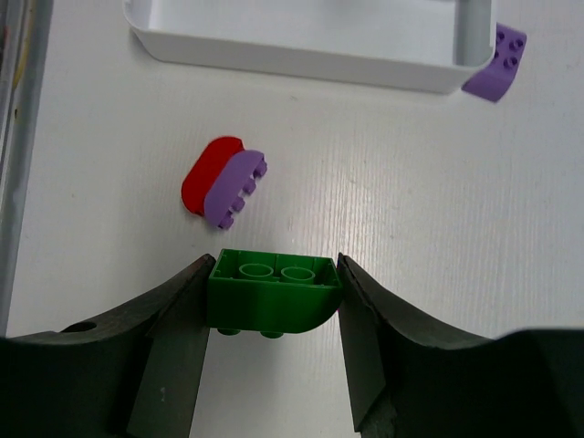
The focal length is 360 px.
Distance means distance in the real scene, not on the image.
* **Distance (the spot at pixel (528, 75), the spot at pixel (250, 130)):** 24.3 cm
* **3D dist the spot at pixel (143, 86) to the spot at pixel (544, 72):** 33.9 cm
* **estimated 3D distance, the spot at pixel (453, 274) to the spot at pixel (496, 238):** 4.7 cm
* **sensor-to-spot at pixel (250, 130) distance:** 29.0 cm
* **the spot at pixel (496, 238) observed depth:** 29.3 cm
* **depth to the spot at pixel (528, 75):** 30.4 cm
